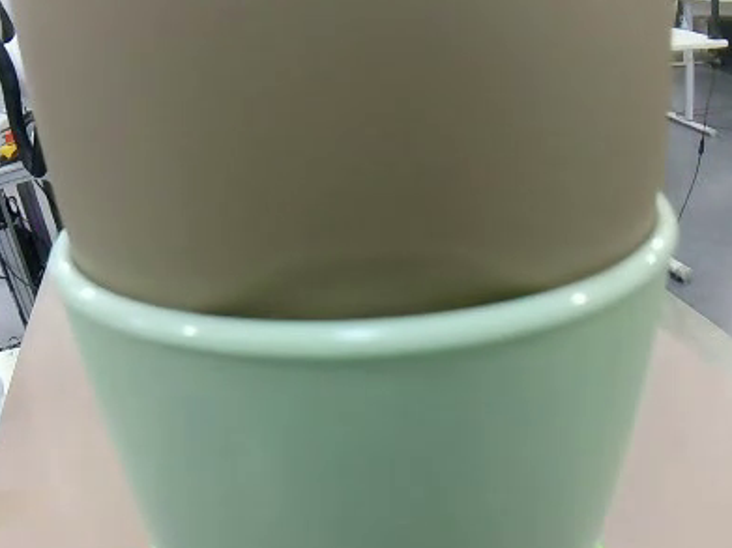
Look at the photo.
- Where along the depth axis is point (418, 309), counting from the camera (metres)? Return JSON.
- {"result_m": 0.062}
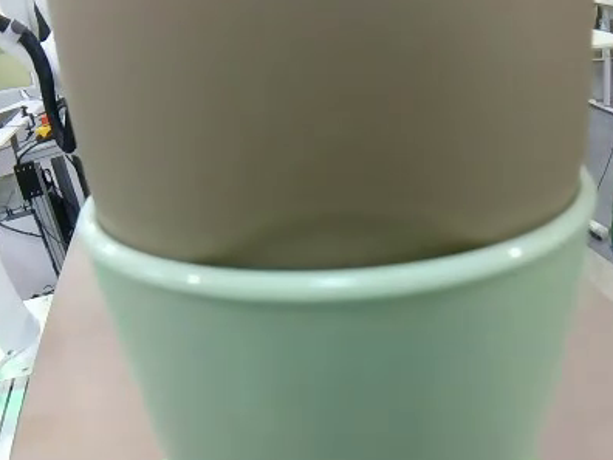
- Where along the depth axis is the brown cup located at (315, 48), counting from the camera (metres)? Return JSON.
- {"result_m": 0.049}
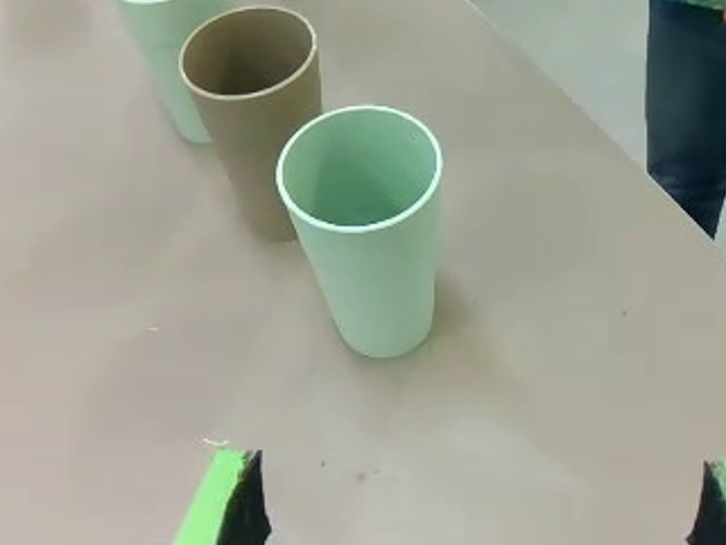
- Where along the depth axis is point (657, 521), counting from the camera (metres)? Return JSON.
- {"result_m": 0.462}
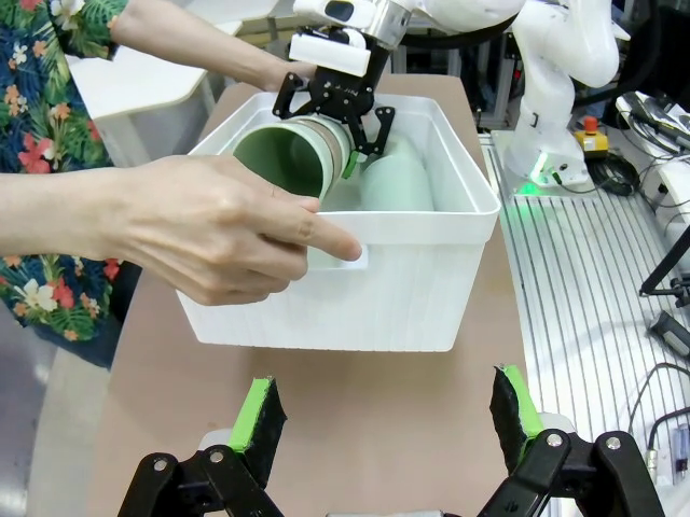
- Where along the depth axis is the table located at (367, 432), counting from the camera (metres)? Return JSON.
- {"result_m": 0.450}
